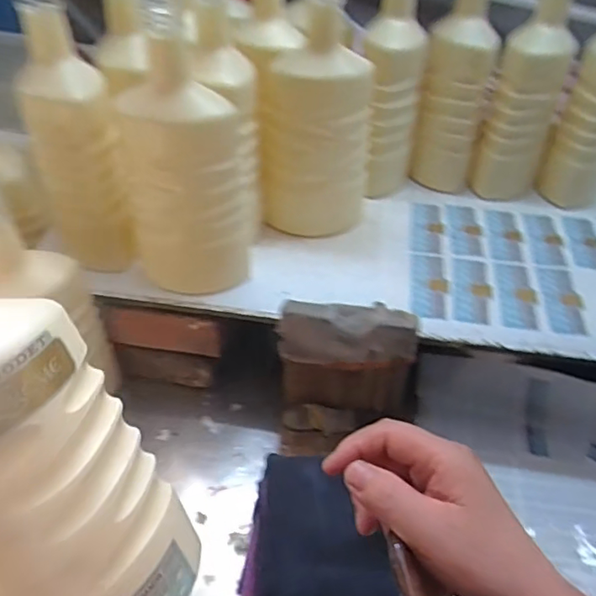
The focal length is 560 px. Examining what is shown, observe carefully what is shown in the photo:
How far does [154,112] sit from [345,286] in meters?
0.236

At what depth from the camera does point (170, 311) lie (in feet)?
1.782

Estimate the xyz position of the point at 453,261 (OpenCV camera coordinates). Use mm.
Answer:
(162, -38, 578)

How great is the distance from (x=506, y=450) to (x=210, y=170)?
402mm

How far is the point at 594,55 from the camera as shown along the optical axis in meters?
0.568

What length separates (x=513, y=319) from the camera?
1.673 ft

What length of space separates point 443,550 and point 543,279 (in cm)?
36.0

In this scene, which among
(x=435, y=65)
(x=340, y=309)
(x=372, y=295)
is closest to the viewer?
(x=340, y=309)

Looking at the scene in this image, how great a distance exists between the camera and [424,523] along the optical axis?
0.280m

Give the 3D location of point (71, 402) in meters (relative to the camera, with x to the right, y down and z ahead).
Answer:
(-0.095, 0.044, 0.238)

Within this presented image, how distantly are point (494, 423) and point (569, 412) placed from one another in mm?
73

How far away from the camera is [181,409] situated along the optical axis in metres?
0.593

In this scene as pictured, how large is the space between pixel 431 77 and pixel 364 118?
12.1 centimetres

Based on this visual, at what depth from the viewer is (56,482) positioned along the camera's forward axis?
23.2cm

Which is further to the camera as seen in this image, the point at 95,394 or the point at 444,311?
the point at 444,311

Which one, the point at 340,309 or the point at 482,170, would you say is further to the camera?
the point at 482,170

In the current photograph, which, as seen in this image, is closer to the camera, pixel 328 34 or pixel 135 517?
pixel 135 517

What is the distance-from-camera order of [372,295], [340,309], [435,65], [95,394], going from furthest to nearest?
[435,65] > [372,295] > [340,309] > [95,394]

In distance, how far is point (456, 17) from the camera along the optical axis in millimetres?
583

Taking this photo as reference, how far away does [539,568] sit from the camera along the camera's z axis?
28.3cm

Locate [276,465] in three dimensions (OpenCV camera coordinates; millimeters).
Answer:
(-19, 149, 495)

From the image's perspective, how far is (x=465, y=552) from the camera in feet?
0.898

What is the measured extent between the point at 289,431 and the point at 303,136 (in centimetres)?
29.0
